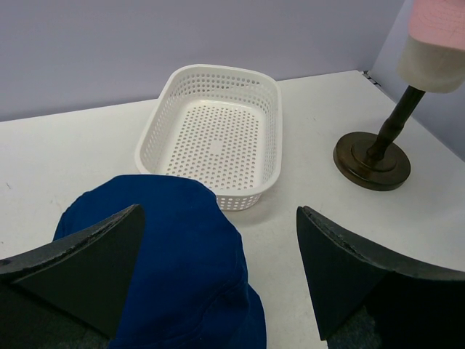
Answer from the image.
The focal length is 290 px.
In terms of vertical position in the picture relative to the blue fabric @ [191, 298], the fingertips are further up.
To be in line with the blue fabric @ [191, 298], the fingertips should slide 2.1 centimeters to the left.
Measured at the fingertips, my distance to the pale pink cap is 33.0 centimeters.
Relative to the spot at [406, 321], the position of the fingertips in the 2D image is higher.
